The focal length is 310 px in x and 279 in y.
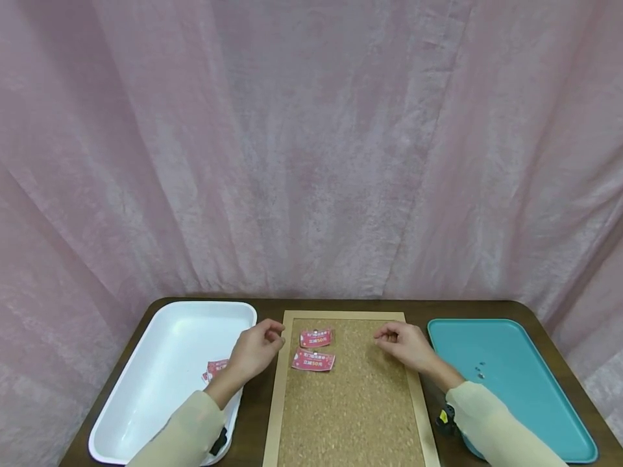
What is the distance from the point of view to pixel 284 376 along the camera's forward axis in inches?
26.42

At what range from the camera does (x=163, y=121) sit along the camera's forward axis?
514 millimetres

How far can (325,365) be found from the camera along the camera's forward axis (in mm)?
683

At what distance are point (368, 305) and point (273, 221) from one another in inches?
16.06

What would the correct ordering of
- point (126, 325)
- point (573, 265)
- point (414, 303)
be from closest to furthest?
point (573, 265) < point (126, 325) < point (414, 303)

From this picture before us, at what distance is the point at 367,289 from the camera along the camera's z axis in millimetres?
826

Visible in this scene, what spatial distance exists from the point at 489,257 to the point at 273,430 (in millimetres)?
591

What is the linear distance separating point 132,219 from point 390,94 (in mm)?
568

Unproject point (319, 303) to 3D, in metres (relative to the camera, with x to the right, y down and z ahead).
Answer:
(0.023, 0.222, 0.901)

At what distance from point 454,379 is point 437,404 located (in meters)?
0.12

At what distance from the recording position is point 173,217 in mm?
665

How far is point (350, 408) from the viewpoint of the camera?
0.62 metres

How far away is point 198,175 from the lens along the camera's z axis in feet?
1.93

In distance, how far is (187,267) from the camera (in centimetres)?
79.3

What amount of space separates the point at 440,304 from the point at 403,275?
0.580ft

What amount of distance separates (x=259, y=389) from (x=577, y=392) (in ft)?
2.09

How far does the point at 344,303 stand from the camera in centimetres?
89.8

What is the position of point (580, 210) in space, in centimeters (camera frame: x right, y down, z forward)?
(49.7, -4.7, 58.9)

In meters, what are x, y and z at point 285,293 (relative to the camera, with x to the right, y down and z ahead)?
(-0.072, 0.184, 0.867)

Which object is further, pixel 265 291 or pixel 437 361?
pixel 265 291

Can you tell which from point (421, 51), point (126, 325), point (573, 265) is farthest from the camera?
point (126, 325)

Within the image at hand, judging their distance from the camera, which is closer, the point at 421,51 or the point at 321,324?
the point at 421,51

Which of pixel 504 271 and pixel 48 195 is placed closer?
pixel 48 195
